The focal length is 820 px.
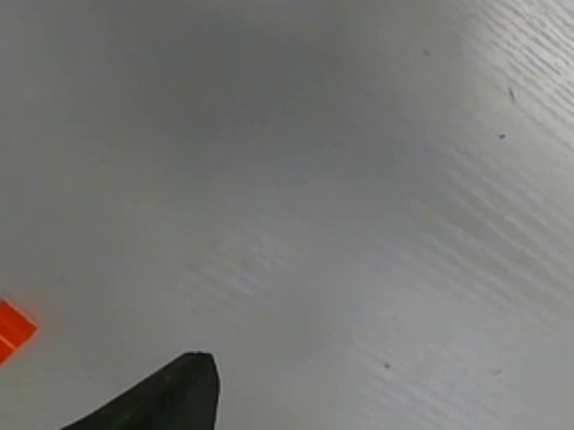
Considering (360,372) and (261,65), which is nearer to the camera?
(261,65)

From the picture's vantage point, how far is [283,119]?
0.892 ft

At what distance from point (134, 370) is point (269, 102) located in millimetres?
113

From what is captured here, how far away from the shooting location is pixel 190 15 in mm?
265

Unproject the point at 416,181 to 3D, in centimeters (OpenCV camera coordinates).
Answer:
(4.4, -1.1, 27.3)

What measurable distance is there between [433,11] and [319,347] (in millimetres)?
125

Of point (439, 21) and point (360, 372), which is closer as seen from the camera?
point (439, 21)

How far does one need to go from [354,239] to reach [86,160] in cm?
9.2

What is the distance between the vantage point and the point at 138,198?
0.941ft

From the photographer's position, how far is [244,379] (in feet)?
1.004

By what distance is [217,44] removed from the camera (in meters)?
0.267

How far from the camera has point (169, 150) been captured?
0.919 feet

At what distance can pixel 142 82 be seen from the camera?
27.3 cm

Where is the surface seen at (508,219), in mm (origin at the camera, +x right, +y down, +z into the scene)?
(76, 1, 274)

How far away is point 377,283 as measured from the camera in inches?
11.31

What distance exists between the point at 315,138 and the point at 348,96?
1.8 centimetres

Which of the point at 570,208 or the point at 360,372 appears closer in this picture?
the point at 570,208

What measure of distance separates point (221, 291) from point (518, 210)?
10.8 centimetres

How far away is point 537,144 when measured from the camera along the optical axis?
0.866 ft

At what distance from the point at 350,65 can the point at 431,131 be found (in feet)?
0.111

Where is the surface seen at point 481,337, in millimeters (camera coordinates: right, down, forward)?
(70, 45, 290)
